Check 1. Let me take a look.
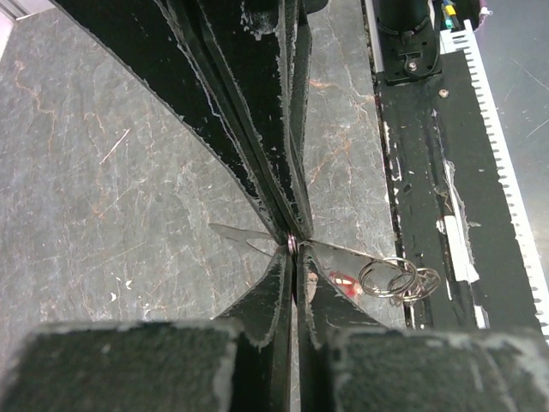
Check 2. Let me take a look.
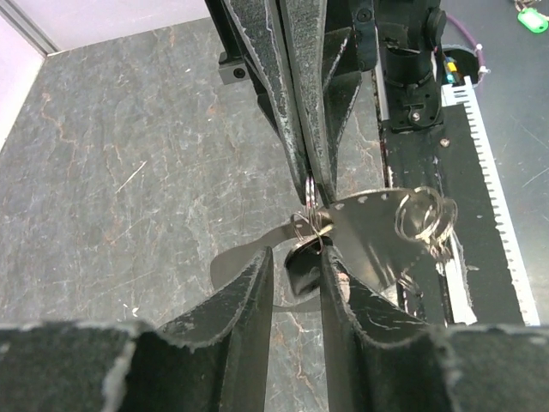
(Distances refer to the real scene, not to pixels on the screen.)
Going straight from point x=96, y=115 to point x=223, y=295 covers 71.1 centimetres.
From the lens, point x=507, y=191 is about 41.3 centimetres away.
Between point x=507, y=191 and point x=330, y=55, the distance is 36.8 centimetres.
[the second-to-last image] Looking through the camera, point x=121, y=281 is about 48.2 centimetres away.
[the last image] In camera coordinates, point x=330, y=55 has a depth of 14.7 centimetres.
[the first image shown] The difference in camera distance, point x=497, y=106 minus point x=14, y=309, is -10.9 centimetres.
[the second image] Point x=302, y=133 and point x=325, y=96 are 1.9 centimetres apart.
